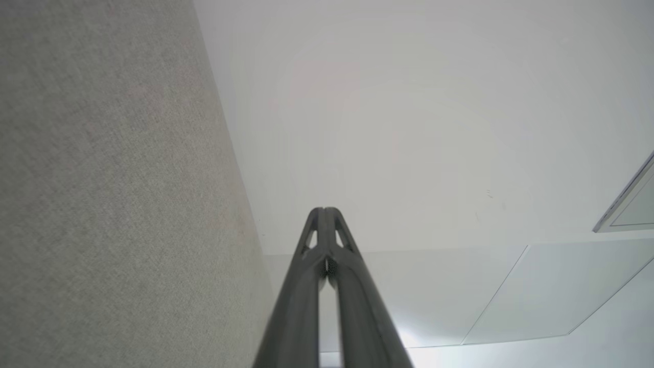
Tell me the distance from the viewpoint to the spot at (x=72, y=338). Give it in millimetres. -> 131
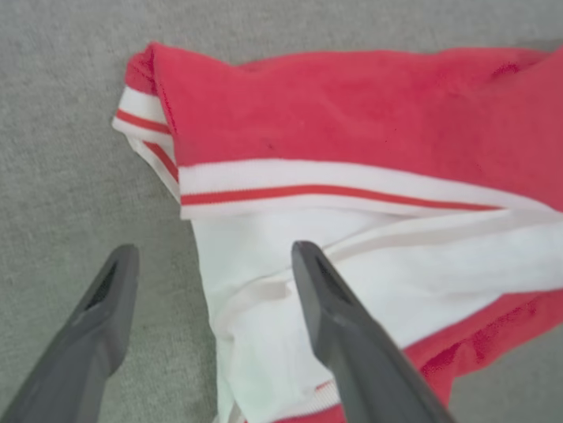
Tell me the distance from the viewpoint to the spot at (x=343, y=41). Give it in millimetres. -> 208
